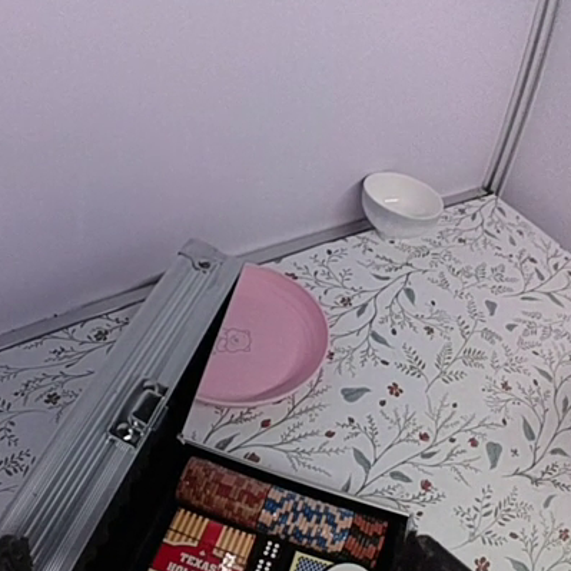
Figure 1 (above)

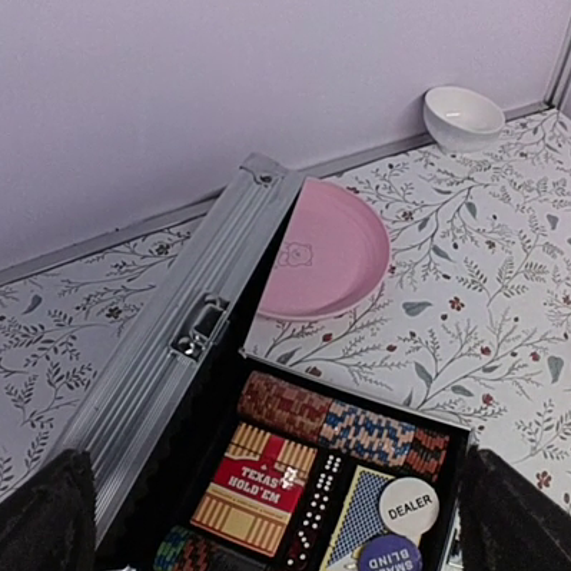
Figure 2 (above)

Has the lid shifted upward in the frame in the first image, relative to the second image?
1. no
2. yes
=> 1.
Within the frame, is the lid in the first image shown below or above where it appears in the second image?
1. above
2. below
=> 2.
